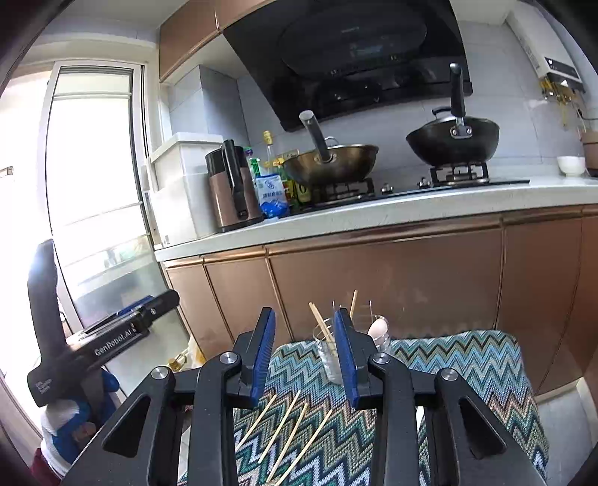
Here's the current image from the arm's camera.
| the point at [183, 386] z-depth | 2.5 inches. |
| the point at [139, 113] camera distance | 32.6 inches. |
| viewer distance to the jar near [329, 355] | 16.2 inches. |
